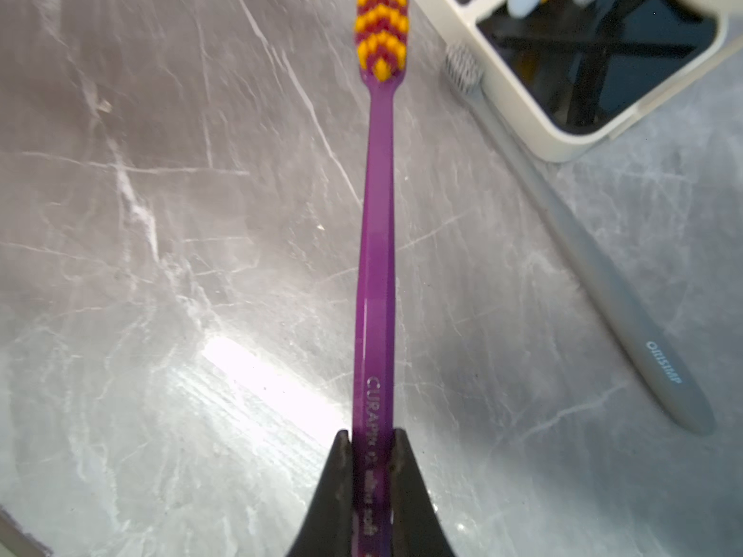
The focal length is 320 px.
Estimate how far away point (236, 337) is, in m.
0.158
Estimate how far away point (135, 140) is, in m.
0.170
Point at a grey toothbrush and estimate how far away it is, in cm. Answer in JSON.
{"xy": [662, 369], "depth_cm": 13.3}
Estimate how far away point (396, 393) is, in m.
0.148
